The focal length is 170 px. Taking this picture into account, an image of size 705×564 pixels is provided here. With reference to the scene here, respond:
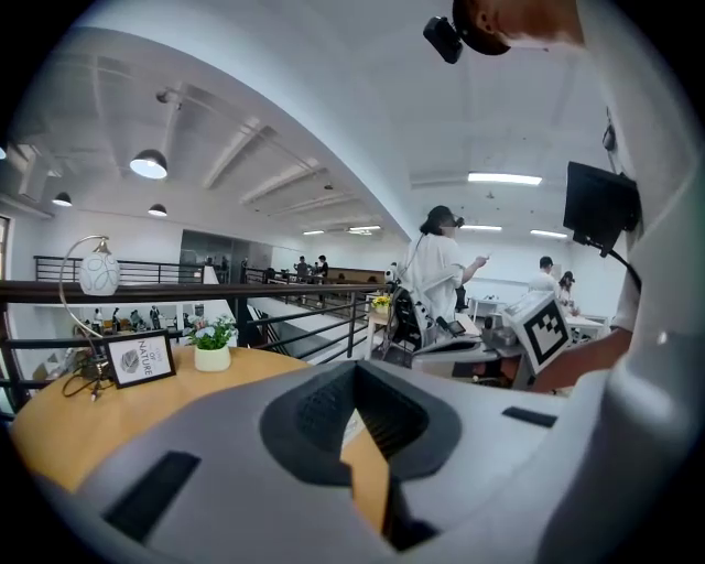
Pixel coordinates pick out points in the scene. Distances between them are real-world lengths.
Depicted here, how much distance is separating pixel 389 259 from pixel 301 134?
532.4 centimetres

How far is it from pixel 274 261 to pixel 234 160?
12.938ft

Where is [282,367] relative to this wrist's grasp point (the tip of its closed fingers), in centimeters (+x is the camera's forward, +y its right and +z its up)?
(42.5, -26.4, -25.1)

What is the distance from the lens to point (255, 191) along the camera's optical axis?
445.4cm

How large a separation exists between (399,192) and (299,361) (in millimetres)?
3277

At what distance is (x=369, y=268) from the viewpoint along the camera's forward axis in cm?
621.8

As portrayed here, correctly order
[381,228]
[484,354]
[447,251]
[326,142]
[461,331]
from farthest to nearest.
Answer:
1. [381,228]
2. [326,142]
3. [447,251]
4. [461,331]
5. [484,354]

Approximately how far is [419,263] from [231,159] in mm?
4689

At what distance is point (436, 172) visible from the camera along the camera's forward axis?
3.030 metres

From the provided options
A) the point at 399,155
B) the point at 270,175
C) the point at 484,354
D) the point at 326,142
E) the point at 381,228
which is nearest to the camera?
the point at 484,354

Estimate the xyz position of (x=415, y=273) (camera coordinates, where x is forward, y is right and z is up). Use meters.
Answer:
(1.102, 0.428, 0.065)

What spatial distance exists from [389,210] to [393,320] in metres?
1.939

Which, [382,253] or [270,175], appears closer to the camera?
[270,175]

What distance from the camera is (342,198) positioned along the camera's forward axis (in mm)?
4564

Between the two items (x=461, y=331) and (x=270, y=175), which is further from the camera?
(x=270, y=175)

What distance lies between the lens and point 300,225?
21.173 feet

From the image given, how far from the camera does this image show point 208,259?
4473mm

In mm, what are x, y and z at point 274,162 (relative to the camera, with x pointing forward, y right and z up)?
(3204, -1864, 2862)

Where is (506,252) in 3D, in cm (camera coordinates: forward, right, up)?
(438.1, 512.2, 102.3)

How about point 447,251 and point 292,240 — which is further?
point 292,240

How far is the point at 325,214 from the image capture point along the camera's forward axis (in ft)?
18.874

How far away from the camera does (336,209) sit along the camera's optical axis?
535.6 centimetres

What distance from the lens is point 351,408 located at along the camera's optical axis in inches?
3.67

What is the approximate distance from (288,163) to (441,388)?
180.01 inches

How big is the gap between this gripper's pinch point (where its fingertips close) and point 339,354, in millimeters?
1834

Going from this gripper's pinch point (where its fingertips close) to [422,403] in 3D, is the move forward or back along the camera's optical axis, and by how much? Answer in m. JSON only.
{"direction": "back", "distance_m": 0.053}

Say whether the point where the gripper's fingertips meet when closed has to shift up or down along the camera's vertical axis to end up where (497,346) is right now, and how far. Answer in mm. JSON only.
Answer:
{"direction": "down", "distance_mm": 22}
